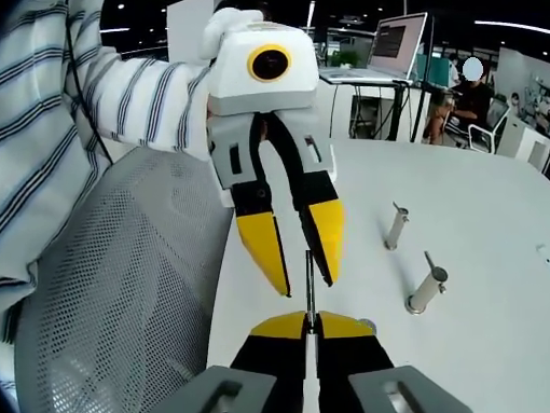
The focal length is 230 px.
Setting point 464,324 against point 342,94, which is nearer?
point 464,324

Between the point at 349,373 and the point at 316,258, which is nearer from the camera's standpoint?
the point at 349,373

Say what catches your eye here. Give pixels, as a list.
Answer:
- thin cotter pin (310, 277)
- mesh chair (125, 305)

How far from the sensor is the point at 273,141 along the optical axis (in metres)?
0.181

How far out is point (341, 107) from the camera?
1916 mm

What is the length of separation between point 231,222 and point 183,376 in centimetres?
24.7

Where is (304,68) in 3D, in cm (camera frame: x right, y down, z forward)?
(1.7, -9.2, 13.1)

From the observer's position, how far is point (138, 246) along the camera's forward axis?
226 mm

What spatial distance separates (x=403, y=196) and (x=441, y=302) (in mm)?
218

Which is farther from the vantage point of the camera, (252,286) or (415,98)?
(415,98)

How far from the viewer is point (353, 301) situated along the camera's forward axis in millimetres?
226

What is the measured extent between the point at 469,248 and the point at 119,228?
477 mm

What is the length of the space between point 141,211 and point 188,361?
0.182 m

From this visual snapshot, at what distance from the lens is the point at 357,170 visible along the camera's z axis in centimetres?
44.6

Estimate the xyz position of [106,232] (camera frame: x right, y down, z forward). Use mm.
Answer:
(-181, 25, 194)

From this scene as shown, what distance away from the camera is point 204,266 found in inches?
11.93

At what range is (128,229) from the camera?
0.730 feet

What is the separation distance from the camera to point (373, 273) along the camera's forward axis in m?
0.252
